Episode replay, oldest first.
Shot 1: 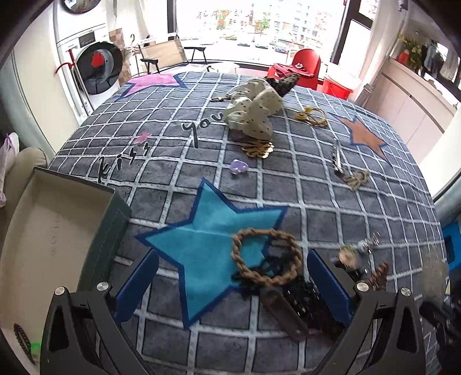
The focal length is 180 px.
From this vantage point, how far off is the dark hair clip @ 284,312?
About 0.113 m
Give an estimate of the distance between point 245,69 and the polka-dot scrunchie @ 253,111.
About 1.827 m
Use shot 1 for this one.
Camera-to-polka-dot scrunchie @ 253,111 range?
About 0.188 m
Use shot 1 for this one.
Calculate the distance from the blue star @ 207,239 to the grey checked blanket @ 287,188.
About 0.097 m
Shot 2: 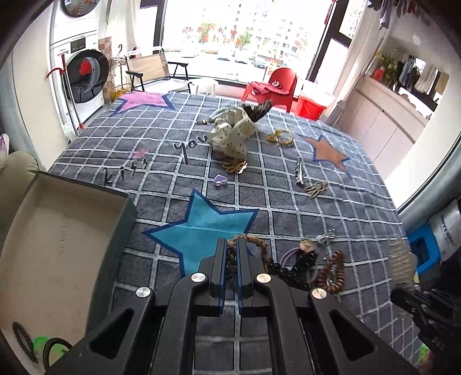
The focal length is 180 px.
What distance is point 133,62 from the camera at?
About 0.981 m
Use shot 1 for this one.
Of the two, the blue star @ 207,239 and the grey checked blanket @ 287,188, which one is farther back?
The grey checked blanket
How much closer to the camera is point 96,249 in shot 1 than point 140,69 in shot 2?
0.948 m
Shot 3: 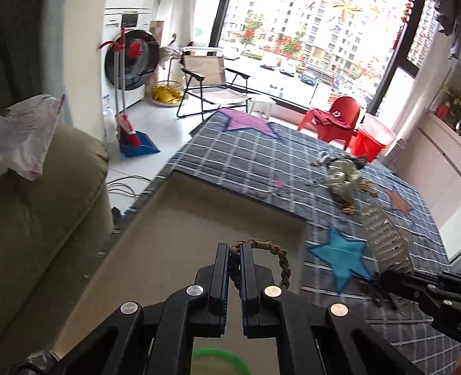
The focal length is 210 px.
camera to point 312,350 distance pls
About 0.045 m
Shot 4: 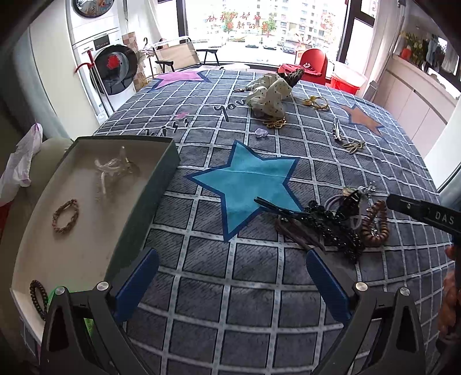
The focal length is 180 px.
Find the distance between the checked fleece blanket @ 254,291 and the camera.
About 0.132 m
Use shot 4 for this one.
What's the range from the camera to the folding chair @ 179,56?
About 1.157 m
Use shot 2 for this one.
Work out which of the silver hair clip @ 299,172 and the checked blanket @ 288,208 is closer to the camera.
The checked blanket
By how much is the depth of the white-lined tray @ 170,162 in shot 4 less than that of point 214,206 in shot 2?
0.036 m
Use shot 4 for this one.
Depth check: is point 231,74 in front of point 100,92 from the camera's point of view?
Yes
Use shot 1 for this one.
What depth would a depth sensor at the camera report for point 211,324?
About 0.108 m
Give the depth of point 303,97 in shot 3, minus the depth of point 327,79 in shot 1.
0.744 m
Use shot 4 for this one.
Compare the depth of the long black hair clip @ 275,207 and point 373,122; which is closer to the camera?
The long black hair clip @ 275,207
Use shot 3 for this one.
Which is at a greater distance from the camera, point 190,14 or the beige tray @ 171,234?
Point 190,14
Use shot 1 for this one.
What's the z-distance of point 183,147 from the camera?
About 0.202 m
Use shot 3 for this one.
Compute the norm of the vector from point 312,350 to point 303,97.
About 2.282 m
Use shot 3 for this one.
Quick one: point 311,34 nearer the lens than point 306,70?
Yes
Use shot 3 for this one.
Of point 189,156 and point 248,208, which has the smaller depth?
Point 248,208
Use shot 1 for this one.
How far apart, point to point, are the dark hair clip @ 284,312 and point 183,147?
About 0.200 m
